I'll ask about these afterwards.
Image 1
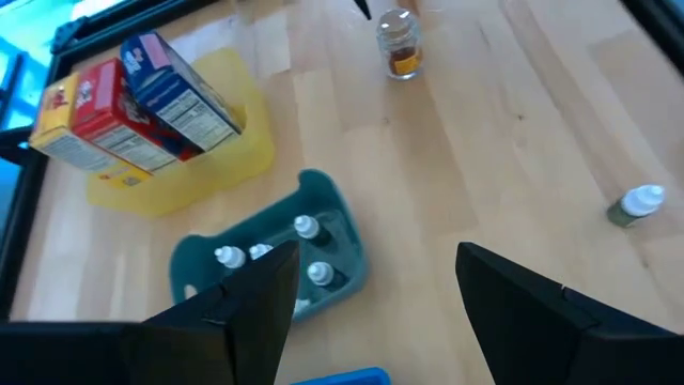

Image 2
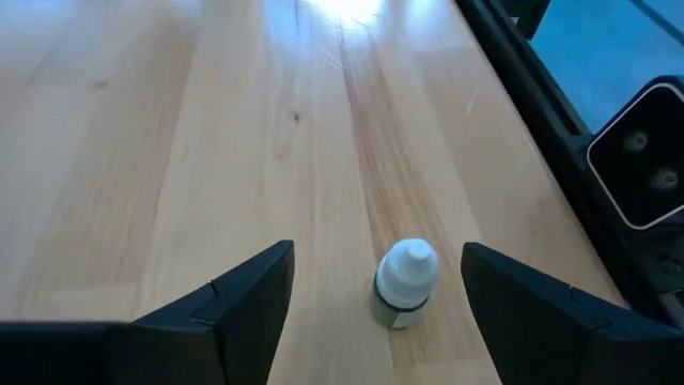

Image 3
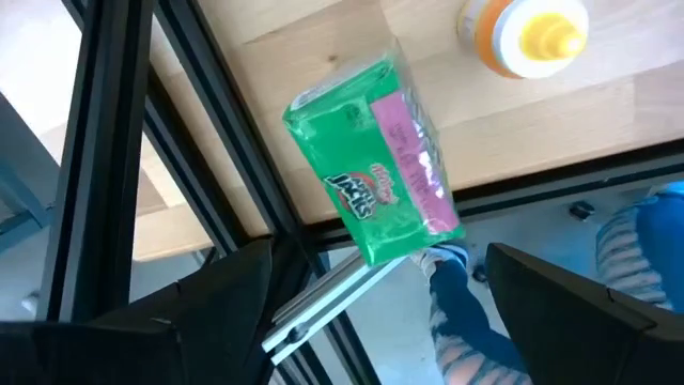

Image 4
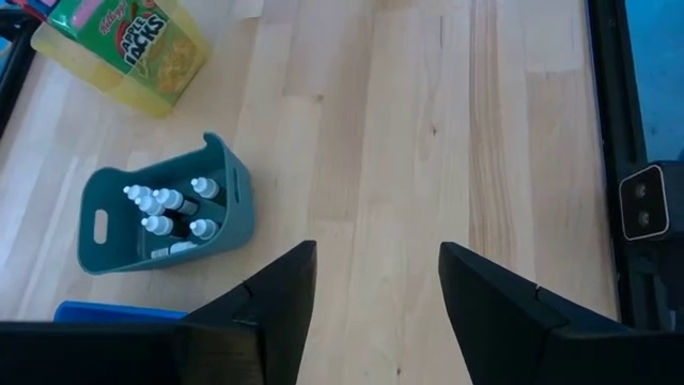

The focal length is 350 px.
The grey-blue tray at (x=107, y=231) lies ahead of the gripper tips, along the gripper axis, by 202 millimetres.
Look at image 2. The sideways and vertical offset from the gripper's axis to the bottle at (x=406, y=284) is 7 millimetres to the right and 1 millimetre down.
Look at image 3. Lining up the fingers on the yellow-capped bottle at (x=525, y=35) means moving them 49 millimetres to the right and 67 millimetres up.
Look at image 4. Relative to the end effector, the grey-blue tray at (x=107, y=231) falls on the left.
